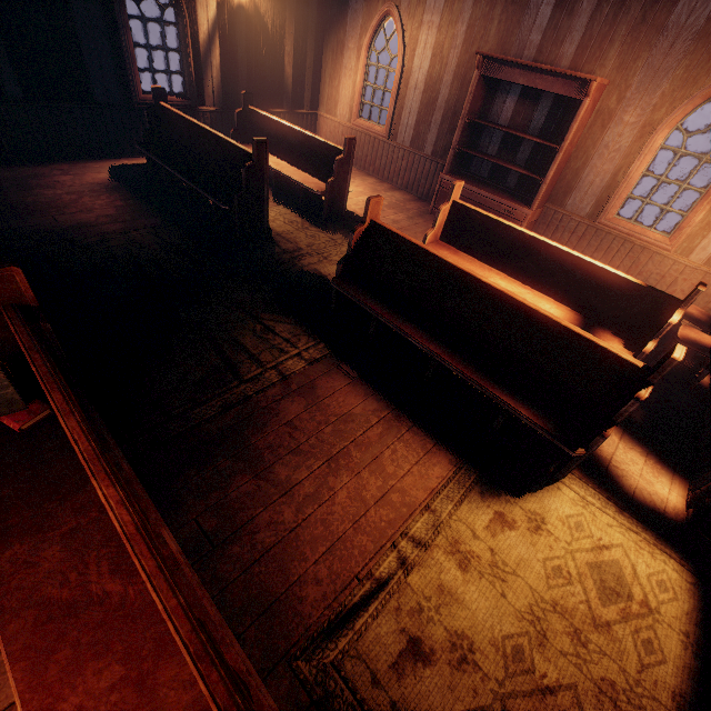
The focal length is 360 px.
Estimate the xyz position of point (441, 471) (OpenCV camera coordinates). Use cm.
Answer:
(72, 97, 298)

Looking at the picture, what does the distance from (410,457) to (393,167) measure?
24.8 feet

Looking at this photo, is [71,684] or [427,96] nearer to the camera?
[71,684]

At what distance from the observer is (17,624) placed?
1.49m

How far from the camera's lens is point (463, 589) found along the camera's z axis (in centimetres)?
232

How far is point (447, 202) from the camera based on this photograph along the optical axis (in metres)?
4.89

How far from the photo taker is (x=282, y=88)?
8.34 meters

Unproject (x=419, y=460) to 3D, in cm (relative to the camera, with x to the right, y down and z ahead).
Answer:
(54, 89, 302)

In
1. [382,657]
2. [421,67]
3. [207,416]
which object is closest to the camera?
[382,657]

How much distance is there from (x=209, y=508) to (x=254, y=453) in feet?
1.64

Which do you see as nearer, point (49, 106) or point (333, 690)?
point (333, 690)

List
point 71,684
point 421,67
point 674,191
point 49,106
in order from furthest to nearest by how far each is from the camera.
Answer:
point 674,191
point 421,67
point 49,106
point 71,684

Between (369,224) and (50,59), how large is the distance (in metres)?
6.08

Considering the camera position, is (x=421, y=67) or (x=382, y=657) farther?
(x=421, y=67)

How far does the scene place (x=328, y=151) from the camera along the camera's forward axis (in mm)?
6086

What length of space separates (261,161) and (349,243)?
2.09m

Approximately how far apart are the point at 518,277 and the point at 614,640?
378 centimetres

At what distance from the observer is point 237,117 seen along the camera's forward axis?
708 centimetres

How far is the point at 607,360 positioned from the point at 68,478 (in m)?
3.70

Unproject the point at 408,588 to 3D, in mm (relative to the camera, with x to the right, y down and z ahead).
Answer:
(337, 1487, 2271)

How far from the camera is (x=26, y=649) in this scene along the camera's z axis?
1.44 meters

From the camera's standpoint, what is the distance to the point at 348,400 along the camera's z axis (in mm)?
3377

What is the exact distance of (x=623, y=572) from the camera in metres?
2.57
